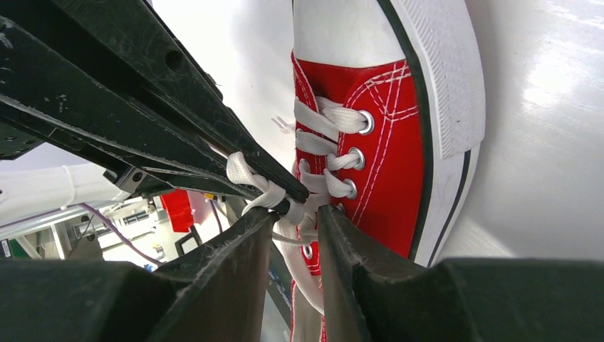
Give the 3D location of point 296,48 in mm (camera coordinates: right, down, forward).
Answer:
(-1, -57, 144)

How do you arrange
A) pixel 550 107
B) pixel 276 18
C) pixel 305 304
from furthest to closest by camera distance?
pixel 276 18 > pixel 305 304 > pixel 550 107

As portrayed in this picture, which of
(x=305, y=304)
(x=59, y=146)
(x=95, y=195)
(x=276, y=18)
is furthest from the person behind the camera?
(x=95, y=195)

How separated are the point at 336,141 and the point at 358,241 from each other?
60mm

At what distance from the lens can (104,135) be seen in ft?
0.36

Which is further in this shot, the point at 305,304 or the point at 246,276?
the point at 305,304

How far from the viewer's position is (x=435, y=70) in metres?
0.10

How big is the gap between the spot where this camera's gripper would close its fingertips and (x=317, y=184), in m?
0.02

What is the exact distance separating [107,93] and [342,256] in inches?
3.88

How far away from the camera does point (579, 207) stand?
10.5 cm

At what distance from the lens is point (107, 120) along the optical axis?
11.0cm

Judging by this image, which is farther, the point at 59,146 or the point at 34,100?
the point at 59,146

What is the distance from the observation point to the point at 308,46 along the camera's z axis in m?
0.14

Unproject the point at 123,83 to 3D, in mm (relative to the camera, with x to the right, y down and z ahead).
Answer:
(-66, -33, 114)

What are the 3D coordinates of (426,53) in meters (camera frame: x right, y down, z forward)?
(0.042, -0.039, 0.101)

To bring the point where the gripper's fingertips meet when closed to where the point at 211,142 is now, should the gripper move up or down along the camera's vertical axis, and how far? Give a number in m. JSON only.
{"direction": "up", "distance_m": 0.030}

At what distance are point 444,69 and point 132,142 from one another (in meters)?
0.12

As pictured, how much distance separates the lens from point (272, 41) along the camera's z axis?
246 millimetres

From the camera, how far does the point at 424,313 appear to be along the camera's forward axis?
34 millimetres

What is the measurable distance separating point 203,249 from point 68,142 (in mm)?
89

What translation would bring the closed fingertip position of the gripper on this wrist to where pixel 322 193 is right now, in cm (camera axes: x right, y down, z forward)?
(1.4, -0.7, 0.4)

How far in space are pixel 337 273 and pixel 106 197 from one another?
0.52 m

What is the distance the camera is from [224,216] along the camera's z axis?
61.2 cm

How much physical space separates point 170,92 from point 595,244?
16.1cm

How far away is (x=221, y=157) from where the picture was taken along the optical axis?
0.429ft

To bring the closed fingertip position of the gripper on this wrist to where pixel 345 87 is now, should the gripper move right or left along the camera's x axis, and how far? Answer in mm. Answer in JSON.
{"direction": "right", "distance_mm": 21}
